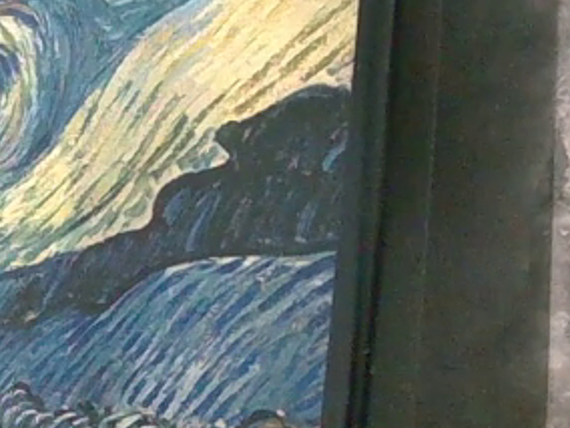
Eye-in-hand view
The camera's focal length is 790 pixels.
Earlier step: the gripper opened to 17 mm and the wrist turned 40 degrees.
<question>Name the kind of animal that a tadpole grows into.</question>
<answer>A tadpole grows into a frog or a toad.</answer>
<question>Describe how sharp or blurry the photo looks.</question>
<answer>Slightly soft and grainy</answer>
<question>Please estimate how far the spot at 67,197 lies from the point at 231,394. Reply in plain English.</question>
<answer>4.3cm or so.</answer>
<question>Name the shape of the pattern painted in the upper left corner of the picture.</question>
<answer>A curved swirl</answer>
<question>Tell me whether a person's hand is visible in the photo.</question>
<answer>No, there is no hand in view.</answer>
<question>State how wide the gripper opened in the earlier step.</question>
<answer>The gripper opened to 17 mm.</answer>
